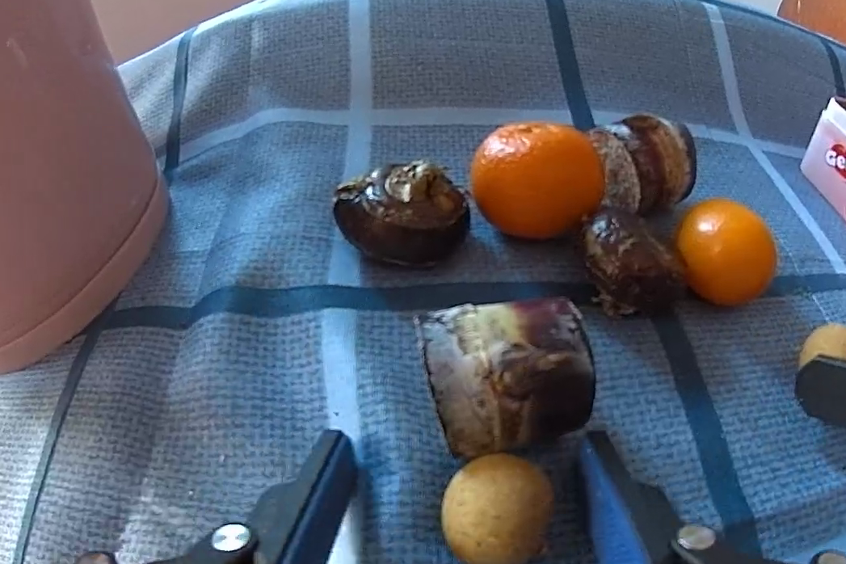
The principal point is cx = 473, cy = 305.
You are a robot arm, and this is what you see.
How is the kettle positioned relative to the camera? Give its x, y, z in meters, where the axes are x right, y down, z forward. [-0.142, -0.039, 0.130]
